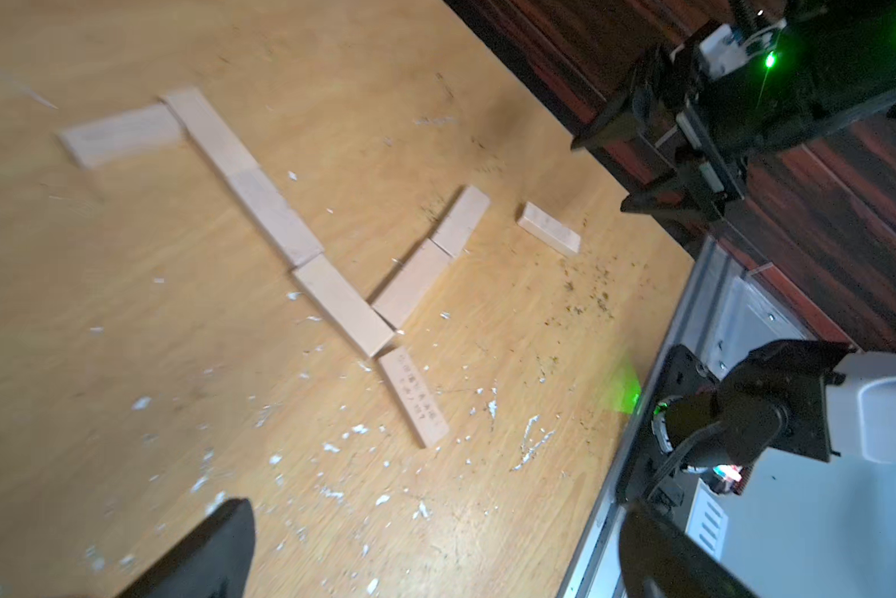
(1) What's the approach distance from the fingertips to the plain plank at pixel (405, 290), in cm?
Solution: 24.3 cm
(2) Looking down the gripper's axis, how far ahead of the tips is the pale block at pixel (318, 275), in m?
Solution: 0.223 m
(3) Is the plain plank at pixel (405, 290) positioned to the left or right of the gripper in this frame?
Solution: Left
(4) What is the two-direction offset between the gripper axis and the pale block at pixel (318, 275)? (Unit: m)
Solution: Left by 0.088 m, down by 0.037 m
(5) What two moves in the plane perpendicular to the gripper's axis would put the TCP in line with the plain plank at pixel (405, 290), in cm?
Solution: Left by 1.9 cm, down by 5.8 cm
